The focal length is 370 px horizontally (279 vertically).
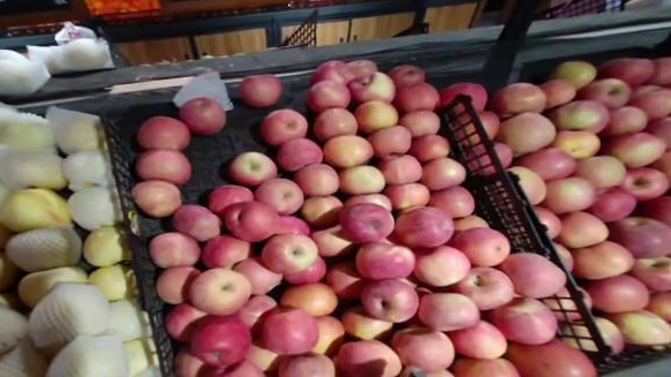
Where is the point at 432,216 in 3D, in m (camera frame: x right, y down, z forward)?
(0.130, 0.055, 0.532)

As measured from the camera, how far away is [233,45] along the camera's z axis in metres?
2.948

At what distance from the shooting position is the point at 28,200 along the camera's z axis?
0.443 meters

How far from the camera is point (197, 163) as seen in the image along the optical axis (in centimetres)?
60.5

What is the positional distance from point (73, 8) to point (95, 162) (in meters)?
0.372

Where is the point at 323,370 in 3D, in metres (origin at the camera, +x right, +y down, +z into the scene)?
(-0.013, 0.294, 0.416)

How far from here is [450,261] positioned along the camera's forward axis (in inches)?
20.11

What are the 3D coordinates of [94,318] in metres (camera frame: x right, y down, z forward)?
(-0.291, 0.208, 0.380)

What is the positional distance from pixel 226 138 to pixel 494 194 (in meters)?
0.462

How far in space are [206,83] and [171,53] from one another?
2.338 metres

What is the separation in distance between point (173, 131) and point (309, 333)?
434mm

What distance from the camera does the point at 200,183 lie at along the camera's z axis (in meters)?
0.598

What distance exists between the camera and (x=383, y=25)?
333.7cm

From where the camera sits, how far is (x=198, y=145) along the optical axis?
605 mm

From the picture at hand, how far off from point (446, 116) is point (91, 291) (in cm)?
65.9

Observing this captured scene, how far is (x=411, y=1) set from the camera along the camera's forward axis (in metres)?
3.027

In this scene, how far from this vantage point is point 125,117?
633 millimetres
